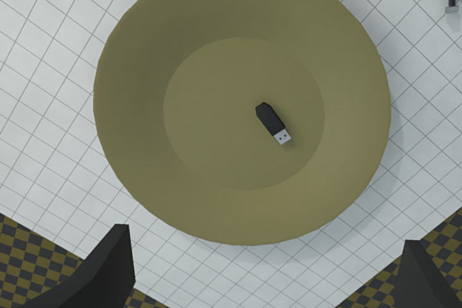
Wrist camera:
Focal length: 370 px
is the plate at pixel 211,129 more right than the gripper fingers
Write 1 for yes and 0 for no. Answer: 0
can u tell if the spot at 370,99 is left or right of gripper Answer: right
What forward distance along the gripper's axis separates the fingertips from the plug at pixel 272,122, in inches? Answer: 8.7
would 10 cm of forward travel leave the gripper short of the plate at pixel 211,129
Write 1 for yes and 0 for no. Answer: 1
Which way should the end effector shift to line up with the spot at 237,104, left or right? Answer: left
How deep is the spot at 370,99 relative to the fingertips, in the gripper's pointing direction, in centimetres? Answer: 21.5
